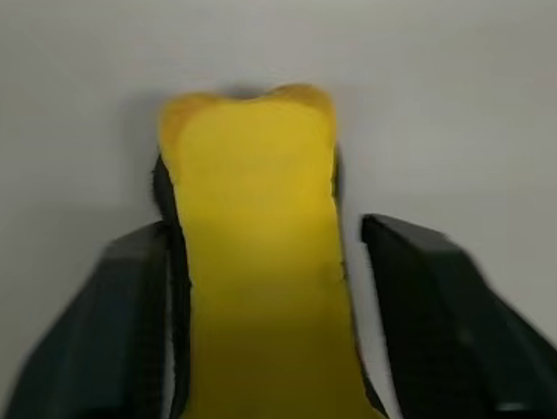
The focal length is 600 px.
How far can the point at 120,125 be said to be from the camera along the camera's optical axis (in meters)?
0.13

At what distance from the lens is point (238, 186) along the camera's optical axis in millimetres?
103

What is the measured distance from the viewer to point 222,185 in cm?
10.2

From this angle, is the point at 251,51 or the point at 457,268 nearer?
the point at 457,268

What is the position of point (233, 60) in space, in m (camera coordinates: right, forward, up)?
(-0.010, 0.134, 0.034)

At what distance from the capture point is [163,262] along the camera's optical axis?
0.09m

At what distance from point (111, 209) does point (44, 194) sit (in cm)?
1.4

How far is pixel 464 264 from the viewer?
81 mm

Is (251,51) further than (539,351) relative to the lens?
Yes

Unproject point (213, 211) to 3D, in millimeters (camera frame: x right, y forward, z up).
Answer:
(-11, 101, 0)

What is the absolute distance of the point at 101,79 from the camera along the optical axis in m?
0.13

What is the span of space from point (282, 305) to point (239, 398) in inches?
0.63

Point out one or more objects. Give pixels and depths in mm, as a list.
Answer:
- eraser (270, 310): 99 mm

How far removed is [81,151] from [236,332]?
0.05 metres

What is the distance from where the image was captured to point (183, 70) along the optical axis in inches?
5.19

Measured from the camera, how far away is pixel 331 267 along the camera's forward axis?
102 mm

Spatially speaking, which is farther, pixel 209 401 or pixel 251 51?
pixel 251 51
